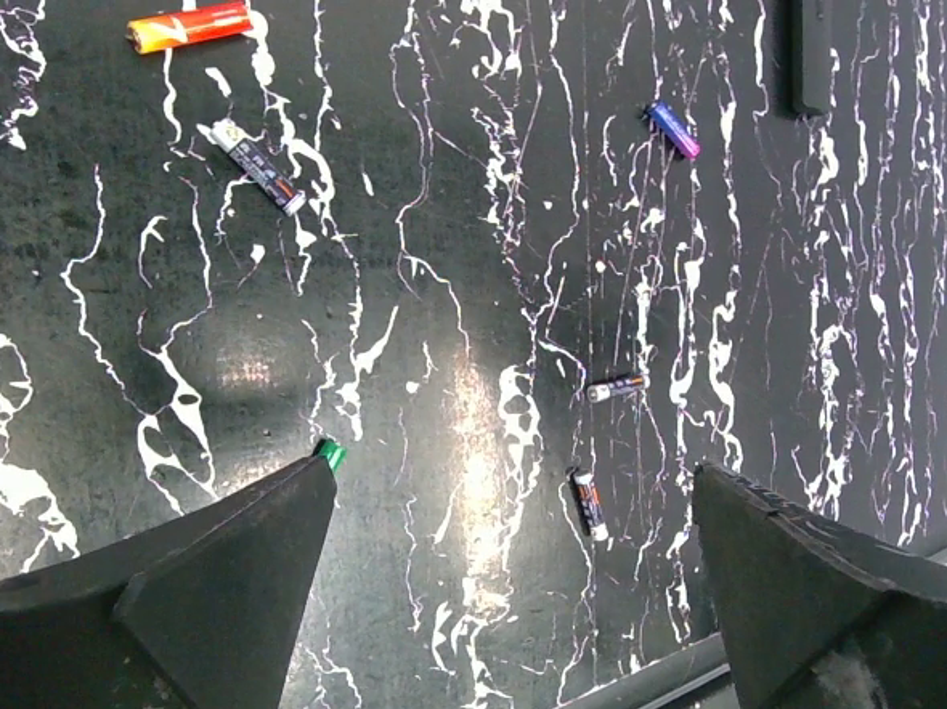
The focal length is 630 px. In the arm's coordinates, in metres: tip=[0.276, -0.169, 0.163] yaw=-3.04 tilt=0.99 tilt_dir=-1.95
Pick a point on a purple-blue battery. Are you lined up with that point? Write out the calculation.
Purple-blue battery: at (658, 111)
Going straight down, the gripper lands at: (312, 423)
Gap right in the picture ~ 0.202 m
Gap up in the picture ~ 0.181 m
Picture right, in the arm's axes = (cos(yaw), sin(yaw)) = (cos(-3.04), sin(-3.04)) = (-0.995, -0.101)
Picture up, in the arm's axes = (-sin(yaw), cos(yaw)) = (0.101, -0.995)
Move = gap right * picture right + gap up * picture up = 0.202 * (-0.995, -0.101) + 0.181 * (0.101, -0.995) = (-0.183, -0.200) m
Goal = tip + move = (0.276, -0.169) + (-0.183, -0.200) = (0.093, -0.369) m
Distance to move = sqrt((-0.183)**2 + (-0.200)**2) = 0.271 m
Lined up (within 0.02 m)? 0.271 >= 0.02, so no
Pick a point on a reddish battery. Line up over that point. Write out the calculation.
Reddish battery: at (158, 32)
Going straight down, the gripper lands at: (312, 423)
Gap right in the picture ~ -0.060 m
Gap up in the picture ~ 0.147 m
Picture right, in the arm's axes = (cos(yaw), sin(yaw)) = (cos(-3.04), sin(-3.04)) = (-0.995, -0.101)
Picture up, in the arm's axes = (-sin(yaw), cos(yaw)) = (0.101, -0.995)
Move = gap right * picture right + gap up * picture up = -0.060 * (-0.995, -0.101) + 0.147 * (0.101, -0.995) = (0.075, -0.140) m
Goal = tip + move = (0.276, -0.169) + (0.075, -0.140) = (0.351, -0.309) m
Distance to move = sqrt(0.075**2 + (-0.140)**2) = 0.159 m
Already lined up (within 0.02 m)? 0.159 >= 0.02, so no
